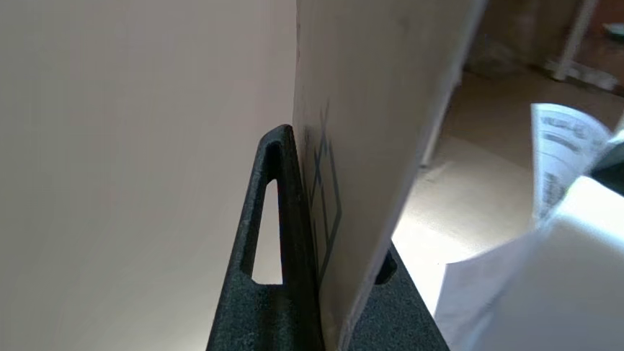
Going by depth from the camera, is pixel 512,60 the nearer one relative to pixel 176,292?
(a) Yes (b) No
b
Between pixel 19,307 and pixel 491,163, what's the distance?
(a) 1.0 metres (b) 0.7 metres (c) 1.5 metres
c
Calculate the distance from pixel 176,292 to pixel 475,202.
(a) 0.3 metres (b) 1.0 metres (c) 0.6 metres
b
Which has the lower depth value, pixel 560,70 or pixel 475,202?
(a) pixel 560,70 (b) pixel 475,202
b
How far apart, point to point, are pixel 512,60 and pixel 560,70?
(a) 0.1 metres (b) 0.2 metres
b
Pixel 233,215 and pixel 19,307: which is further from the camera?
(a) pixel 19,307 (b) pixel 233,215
b
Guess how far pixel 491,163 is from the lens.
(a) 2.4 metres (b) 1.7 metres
b
